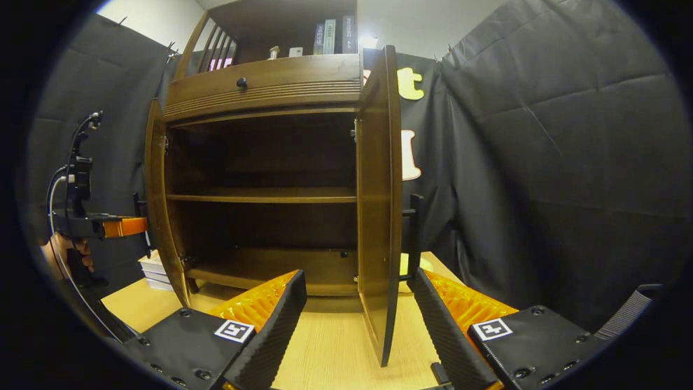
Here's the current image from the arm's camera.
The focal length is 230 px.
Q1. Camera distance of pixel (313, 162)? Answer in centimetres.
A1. I'd say 77.3 cm.

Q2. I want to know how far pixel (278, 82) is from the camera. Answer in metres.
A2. The camera is 0.429 m from pixel (278, 82).

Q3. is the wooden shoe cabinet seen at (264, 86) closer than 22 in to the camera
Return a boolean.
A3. True

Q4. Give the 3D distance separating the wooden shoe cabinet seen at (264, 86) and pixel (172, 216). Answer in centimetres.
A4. Around 45.7 cm.

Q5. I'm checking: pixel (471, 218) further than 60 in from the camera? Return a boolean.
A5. False

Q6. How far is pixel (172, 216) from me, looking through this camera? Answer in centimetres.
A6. It's 48.4 cm away.

